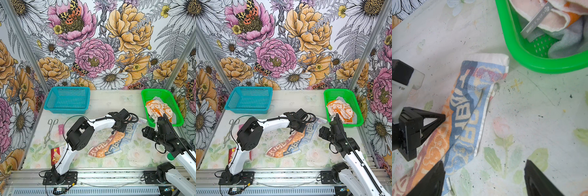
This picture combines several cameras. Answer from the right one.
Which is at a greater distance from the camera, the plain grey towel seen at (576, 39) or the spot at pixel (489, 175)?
The spot at pixel (489, 175) is more distant.

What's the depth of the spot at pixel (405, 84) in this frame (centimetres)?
It's roughly 16.9 cm from the lens.

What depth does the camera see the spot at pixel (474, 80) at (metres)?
Depth: 0.244 m.

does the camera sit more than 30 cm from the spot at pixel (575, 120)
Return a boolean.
False

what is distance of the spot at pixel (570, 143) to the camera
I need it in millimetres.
The spot at pixel (570, 143) sits about 187 mm away.

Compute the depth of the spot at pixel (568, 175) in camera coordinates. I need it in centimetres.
That's 17.9 cm.

